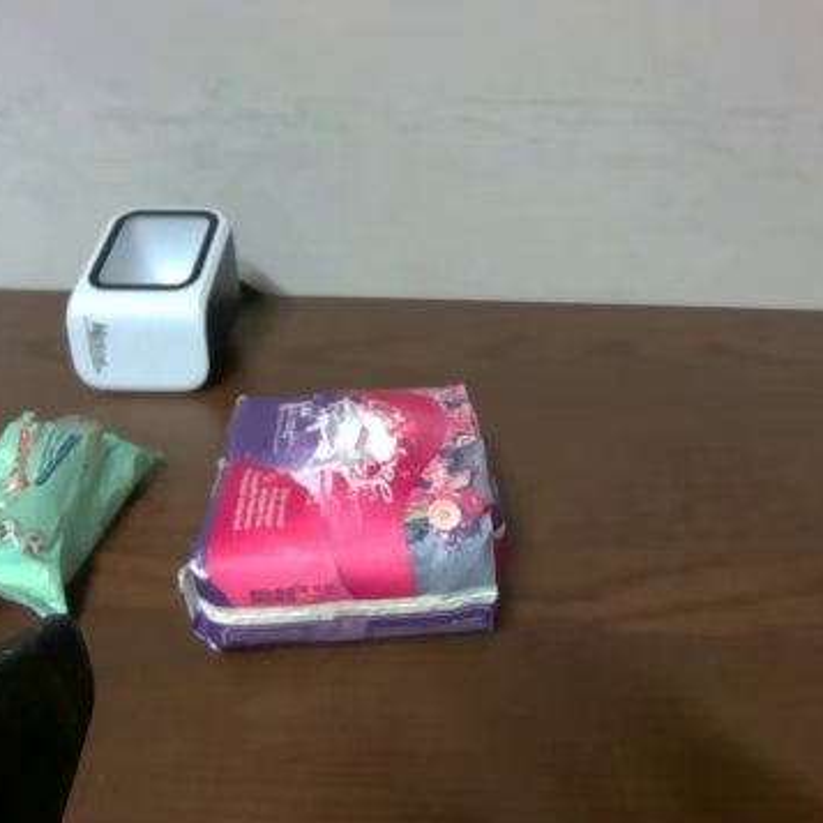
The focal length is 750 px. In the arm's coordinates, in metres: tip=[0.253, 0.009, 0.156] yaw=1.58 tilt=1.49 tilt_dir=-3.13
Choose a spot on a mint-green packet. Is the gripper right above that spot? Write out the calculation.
Mint-green packet: pixel (5, 542)
Spot straight below the gripper: below the picture
Gap right in the picture ≈ -0.192 m
Gap up in the picture ≈ 0.177 m
Picture right, in the arm's axes = (cos(yaw), sin(yaw)) = (cos(1.58), sin(1.58)) = (-0.009, 1.000)
Picture up, in the arm's axes = (-sin(yaw), cos(yaw)) = (-1.000, -0.009)
Move = gap right × picture right + gap up × picture up = -0.192 × (-0.009, 1.000) + 0.177 × (-1.000, -0.009) = (-0.175, -0.194) m
New position = tip + move = (0.253, 0.009) + (-0.175, -0.194) = (0.078, -0.185) m
Distance to move = √((-0.175)² + (-0.194)²) = 0.261 m
Lined up (within 0.02 m)? 0.261 ≥ 0.02, so no
